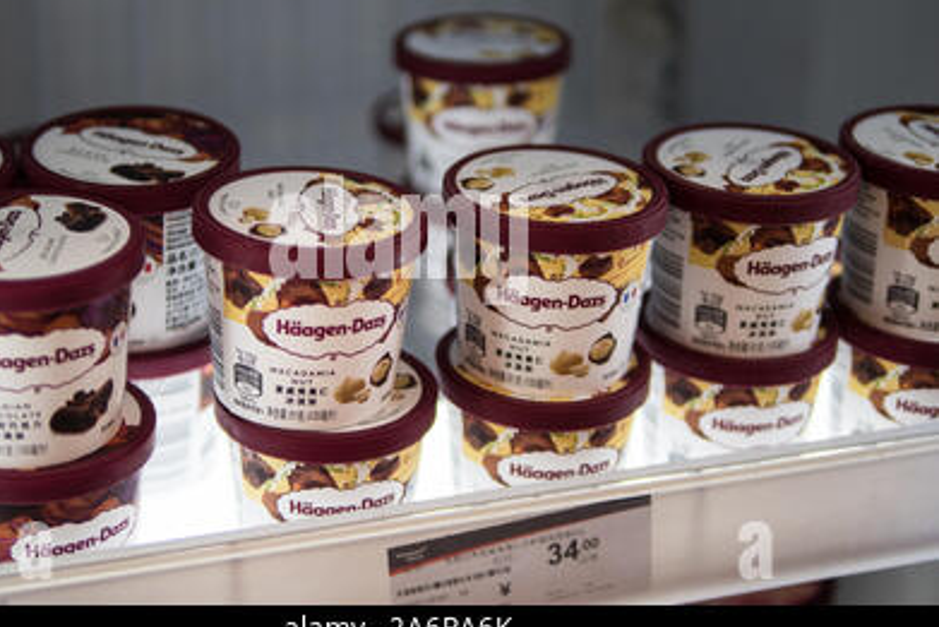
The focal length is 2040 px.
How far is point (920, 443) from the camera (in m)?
0.650
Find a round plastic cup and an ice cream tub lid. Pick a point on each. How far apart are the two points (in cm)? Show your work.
Round plastic cup: pixel (22, 323), depth ≈ 60.1 cm
Ice cream tub lid: pixel (18, 251), depth ≈ 61.8 cm
Offset across the image ≈ 2.2 cm
Depth offset = 61.8 - 60.1 = 1.7 cm
Total distance = √(offset across the image² + depth offset²) = √(2.2² + 1.7²) = 2.8 cm
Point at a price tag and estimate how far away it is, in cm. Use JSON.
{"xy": [531, 558], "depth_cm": 62.3}
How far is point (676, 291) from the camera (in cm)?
71.1
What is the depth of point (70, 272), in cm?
60.6
